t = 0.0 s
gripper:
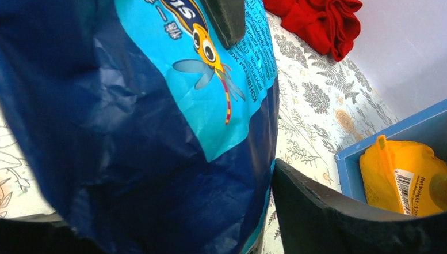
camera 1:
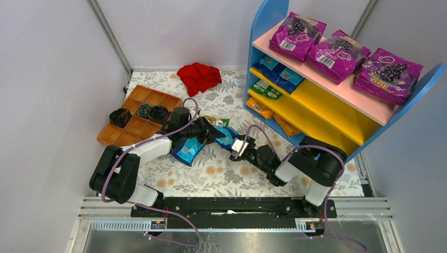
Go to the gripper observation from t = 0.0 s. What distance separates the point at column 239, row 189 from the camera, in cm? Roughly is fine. ~8cm.
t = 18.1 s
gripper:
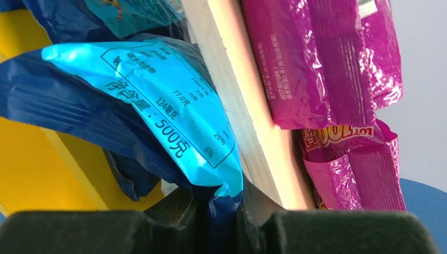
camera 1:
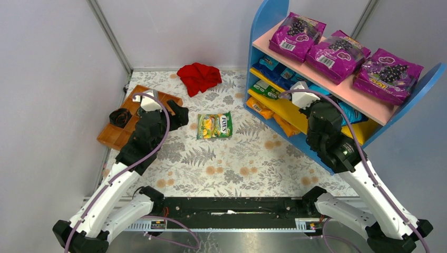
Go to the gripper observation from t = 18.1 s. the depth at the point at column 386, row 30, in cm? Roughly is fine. ~12cm.
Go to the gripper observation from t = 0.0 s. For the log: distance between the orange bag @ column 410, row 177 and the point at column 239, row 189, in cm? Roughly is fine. ~25cm.
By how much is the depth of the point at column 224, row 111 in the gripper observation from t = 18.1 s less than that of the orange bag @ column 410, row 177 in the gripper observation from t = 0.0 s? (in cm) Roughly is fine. 13cm.
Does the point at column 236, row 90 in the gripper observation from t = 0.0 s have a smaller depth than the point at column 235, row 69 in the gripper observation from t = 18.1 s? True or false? True.
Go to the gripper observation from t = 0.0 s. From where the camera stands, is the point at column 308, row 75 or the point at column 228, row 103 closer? The point at column 228, row 103.
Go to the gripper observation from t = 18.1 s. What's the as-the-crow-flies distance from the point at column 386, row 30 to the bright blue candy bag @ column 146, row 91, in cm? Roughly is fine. ~11cm.
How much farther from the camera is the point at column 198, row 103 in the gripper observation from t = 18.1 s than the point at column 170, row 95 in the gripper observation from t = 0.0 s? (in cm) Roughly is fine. 3cm.
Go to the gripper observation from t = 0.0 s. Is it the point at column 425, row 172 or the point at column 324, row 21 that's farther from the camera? The point at column 324, row 21.
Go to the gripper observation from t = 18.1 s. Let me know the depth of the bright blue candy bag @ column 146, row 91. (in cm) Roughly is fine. ~9cm.
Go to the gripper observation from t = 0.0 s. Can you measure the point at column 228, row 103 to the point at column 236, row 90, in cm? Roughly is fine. ~1cm.
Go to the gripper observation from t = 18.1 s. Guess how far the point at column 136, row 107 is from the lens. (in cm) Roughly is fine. ~9cm.
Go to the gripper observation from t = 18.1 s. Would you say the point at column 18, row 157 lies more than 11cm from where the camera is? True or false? True.
